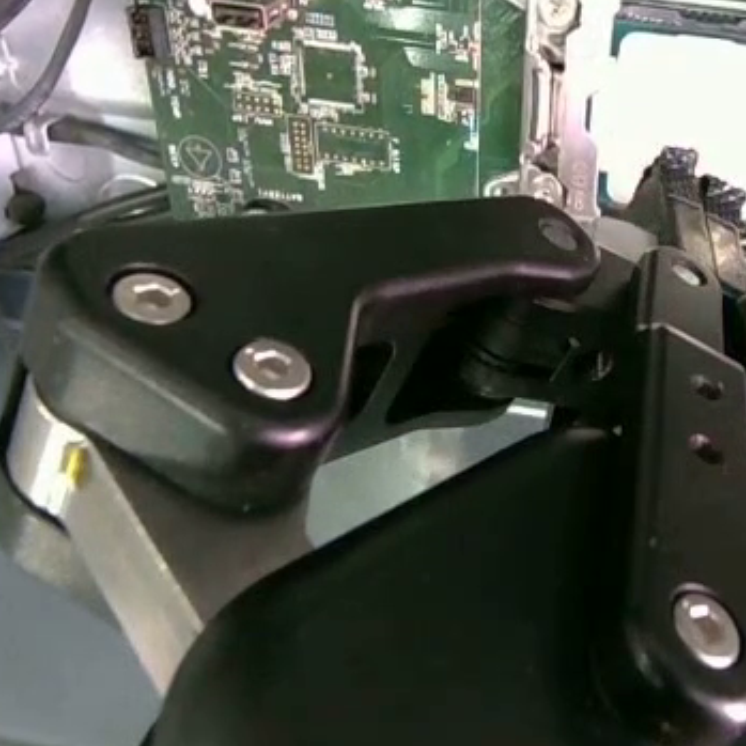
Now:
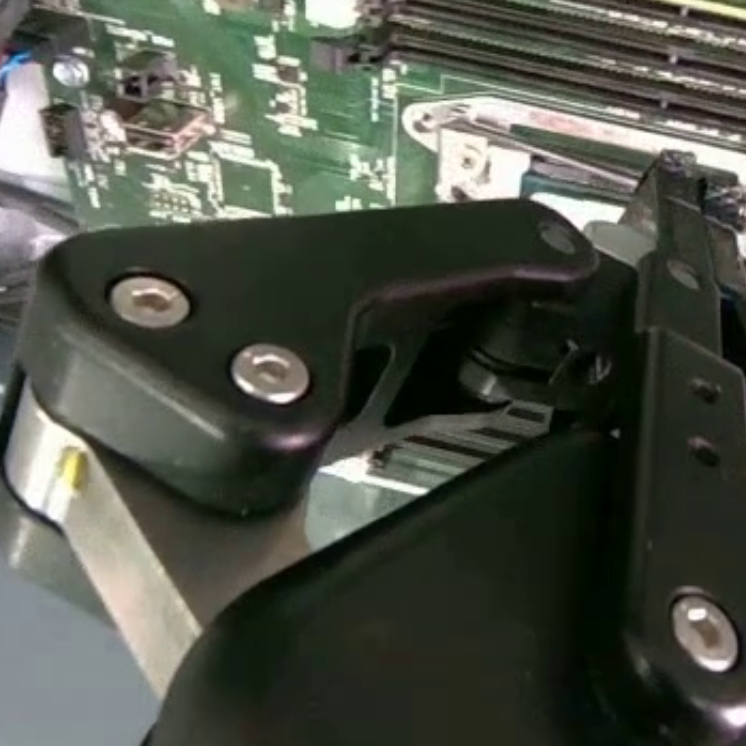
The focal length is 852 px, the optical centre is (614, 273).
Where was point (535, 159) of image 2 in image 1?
[626, 0]
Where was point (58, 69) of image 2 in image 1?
out of view
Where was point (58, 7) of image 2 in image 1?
out of view
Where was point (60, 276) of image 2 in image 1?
on the gripper
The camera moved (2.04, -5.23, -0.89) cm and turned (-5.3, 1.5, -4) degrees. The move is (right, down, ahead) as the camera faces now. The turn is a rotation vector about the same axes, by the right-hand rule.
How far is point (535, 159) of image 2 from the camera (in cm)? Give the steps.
Same point in image 1: (626, 0)
Lens distortion: small
Without the rotation = (626, 0) rotated by (5.3, -1.5, 4) degrees = (626, -89)
Disparity in y = -89 - 159 = -248 px
Pixels from centre = -89 - 273 = -362 px
Depth = (focal length · move down - pixels from centre · move ahead) / disparity = (852 · (-5.23) - (-362) · (-0.89)) / (-248) = (-4455.96 - 322.18) / (-248) = -4778.14 / (-248) = 19.3 cm
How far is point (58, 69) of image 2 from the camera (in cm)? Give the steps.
Same point in image 1: out of view, so can't triangulate
Estimated depth ≈ 19.9 cm
